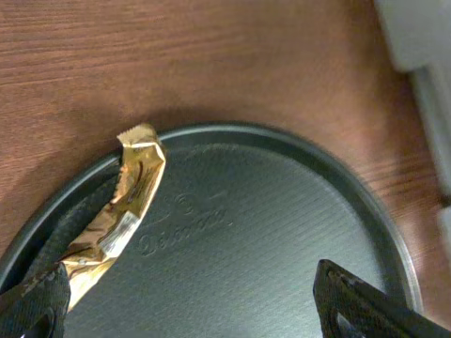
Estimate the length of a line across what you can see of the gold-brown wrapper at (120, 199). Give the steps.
Physical span: about 13.5 cm
Edges: (71, 309), (153, 128)
Span in pixels = sqrt((153 - 71)^2 + (309 - 128)^2) = 199 px
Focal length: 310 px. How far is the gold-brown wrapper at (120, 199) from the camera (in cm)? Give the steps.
Depth = focal length * physical span / span in pixels = 310 * 13.5 / 199 = 21.0 cm
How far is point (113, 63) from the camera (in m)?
0.246
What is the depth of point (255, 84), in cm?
27.6
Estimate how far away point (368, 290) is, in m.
0.072
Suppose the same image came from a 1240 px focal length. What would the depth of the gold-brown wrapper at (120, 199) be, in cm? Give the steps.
Depth = focal length * physical span / span in pixels = 1240 * 13.5 / 199 = 84.1 cm
